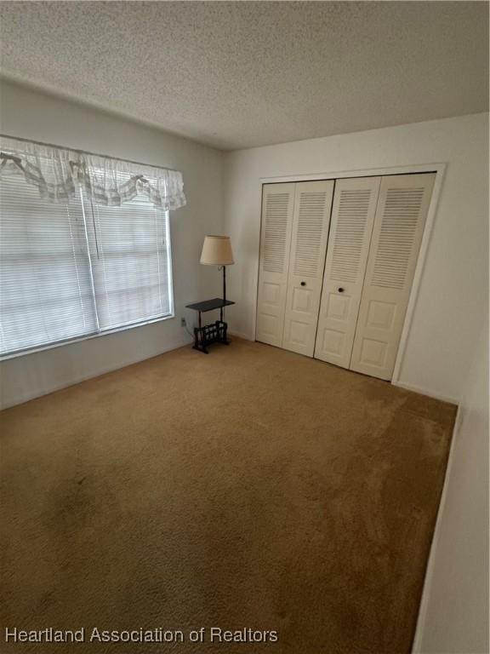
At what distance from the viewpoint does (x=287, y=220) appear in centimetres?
323

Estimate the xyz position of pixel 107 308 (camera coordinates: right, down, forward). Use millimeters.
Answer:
(-1403, -187, 2834)

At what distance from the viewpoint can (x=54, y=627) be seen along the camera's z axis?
3.56ft

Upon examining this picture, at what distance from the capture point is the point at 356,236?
110 inches

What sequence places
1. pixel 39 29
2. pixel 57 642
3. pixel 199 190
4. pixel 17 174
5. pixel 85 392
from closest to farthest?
pixel 57 642 → pixel 39 29 → pixel 17 174 → pixel 85 392 → pixel 199 190

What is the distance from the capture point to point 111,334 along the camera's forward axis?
2.89 m

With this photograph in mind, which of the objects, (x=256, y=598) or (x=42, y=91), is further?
(x=42, y=91)

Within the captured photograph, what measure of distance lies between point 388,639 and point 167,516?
1087mm

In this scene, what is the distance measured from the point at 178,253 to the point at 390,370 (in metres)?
2.71

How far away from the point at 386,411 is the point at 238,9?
275 centimetres

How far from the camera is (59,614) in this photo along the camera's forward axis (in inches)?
44.1

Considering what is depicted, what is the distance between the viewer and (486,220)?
2166mm

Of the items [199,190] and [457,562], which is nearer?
[457,562]

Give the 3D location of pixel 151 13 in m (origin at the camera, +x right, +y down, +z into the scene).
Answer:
(-0.41, -1.38, 1.22)

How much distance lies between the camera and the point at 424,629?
1031 mm

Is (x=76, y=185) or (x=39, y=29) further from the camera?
(x=76, y=185)

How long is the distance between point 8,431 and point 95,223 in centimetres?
184

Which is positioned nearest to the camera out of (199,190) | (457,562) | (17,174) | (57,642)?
(457,562)

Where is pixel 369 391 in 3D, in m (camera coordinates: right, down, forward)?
(1.23, 0.64, 2.74)

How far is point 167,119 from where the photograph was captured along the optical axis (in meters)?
2.49

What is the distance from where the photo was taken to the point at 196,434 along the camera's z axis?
6.93ft

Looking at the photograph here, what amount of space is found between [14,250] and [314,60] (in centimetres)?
240

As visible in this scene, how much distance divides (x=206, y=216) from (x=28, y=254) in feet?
6.55
